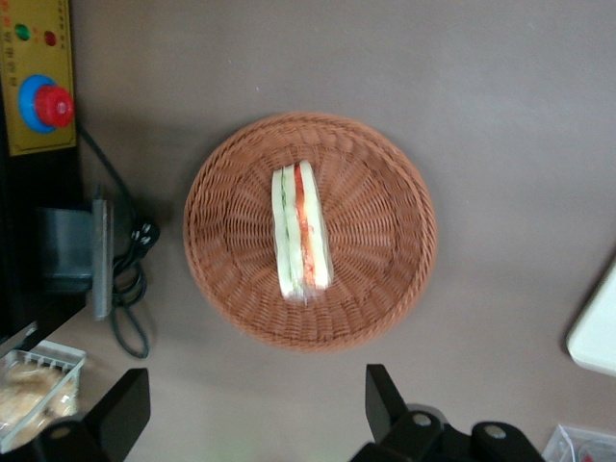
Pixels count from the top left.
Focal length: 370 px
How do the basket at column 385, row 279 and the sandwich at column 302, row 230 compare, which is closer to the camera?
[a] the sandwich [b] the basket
a
